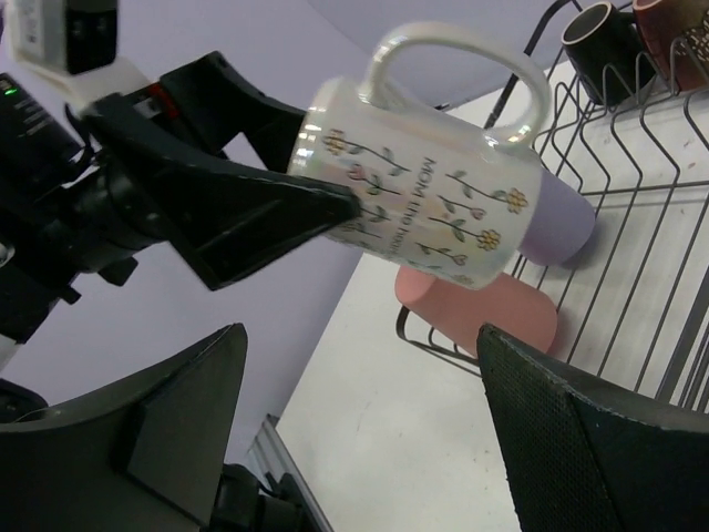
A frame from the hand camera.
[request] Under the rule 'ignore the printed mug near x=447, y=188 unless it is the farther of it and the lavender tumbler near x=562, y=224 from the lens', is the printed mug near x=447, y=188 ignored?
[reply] Yes
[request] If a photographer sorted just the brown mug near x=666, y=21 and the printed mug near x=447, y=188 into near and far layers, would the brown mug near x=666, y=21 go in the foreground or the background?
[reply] The background
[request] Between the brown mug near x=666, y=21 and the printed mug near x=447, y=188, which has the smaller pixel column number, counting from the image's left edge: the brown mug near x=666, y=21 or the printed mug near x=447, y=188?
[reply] The printed mug
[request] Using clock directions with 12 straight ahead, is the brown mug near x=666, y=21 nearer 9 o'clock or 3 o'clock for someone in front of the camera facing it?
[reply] 9 o'clock
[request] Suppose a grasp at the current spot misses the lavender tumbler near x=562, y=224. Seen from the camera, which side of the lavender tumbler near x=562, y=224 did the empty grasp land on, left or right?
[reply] Left
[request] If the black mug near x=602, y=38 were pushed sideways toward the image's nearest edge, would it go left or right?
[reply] Right
